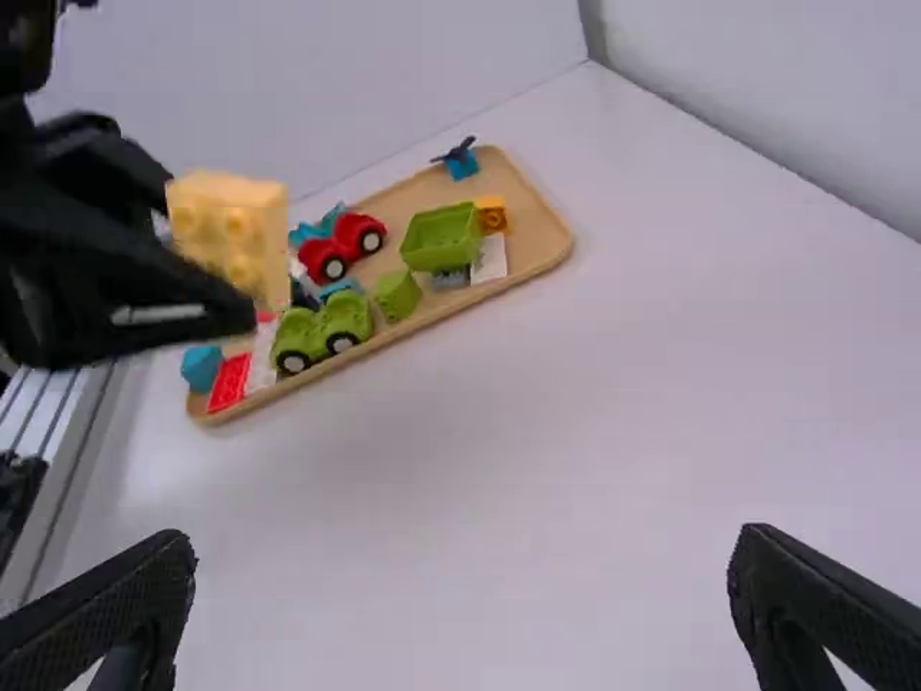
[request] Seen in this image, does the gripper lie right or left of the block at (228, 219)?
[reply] right
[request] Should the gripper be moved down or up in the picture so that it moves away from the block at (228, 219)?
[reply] down
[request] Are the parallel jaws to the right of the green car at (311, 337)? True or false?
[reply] True
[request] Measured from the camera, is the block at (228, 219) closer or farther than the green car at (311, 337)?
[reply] closer
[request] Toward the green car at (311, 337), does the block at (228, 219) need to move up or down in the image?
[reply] down
